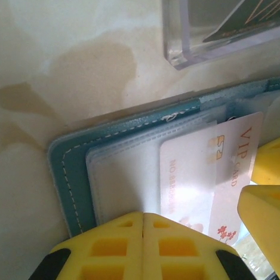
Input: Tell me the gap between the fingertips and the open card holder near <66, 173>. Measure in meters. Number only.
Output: 0.041
